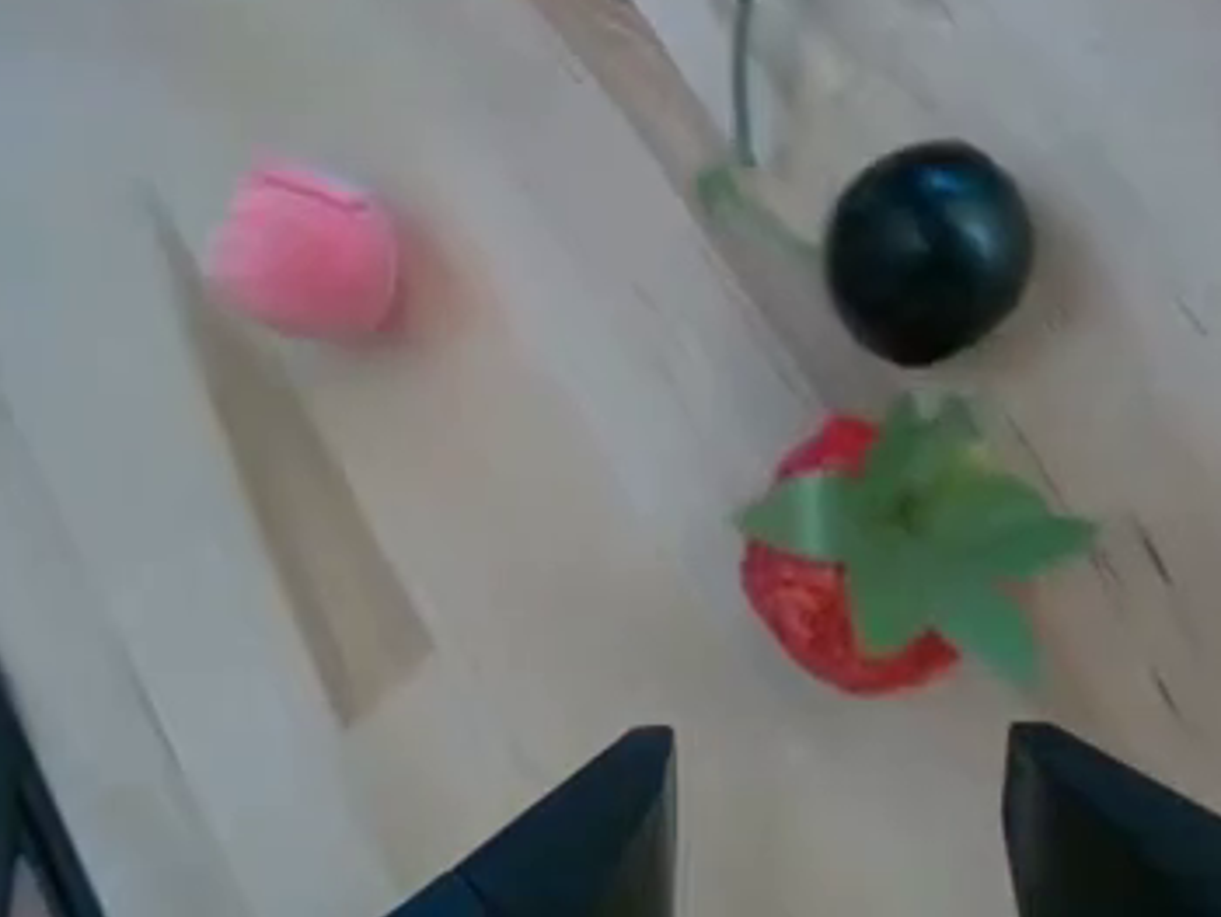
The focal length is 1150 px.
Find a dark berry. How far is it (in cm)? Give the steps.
Pixel: (929, 245)
Opposite edges: (835, 303), (1023, 196)
Span in pixels = √((1023 - 835)² + (303 - 196)²) = 216 px
True span ≈ 2.3 cm
Depth = focal length · true span / span in pixels = 1150 · 2.3 / 216 = 12.2 cm
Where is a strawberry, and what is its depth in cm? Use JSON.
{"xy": [873, 577], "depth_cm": 12.9}
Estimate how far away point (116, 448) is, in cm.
23.1
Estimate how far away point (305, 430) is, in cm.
20.0
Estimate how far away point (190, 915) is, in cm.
23.4
